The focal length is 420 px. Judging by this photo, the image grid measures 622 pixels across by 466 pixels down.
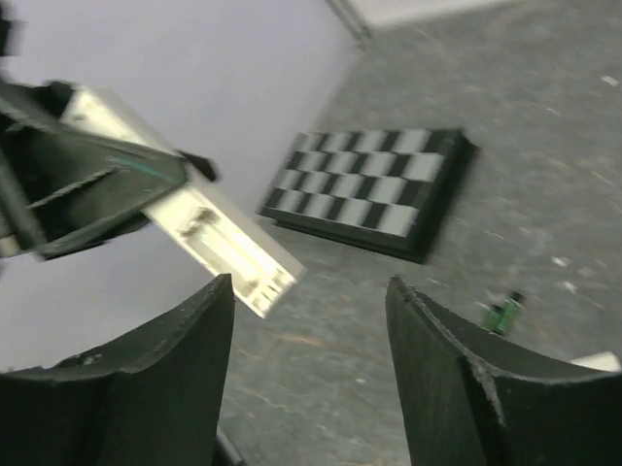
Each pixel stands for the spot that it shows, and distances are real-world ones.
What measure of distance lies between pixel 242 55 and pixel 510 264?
58.6cm

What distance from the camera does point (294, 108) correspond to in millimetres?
834

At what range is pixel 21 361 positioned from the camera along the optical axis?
2.191 feet

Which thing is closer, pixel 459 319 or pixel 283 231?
pixel 459 319

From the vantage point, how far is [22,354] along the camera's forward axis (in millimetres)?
666

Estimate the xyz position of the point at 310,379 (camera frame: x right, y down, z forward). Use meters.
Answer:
(0.000, 0.171, 0.491)

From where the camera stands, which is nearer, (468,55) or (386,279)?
(386,279)

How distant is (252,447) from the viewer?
0.501 metres

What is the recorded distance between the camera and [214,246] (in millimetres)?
215

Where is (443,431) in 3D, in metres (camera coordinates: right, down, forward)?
(0.027, 0.040, 0.084)

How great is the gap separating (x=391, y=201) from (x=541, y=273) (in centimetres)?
17.9

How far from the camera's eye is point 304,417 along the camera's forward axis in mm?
470

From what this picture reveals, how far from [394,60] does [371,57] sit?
6.7 cm

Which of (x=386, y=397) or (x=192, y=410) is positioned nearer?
(x=192, y=410)

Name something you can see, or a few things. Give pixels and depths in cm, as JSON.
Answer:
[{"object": "remote", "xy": [216, 238], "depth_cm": 21.5}]

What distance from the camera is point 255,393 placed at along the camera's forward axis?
0.541m

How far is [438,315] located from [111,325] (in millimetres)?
752

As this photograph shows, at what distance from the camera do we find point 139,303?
0.754m
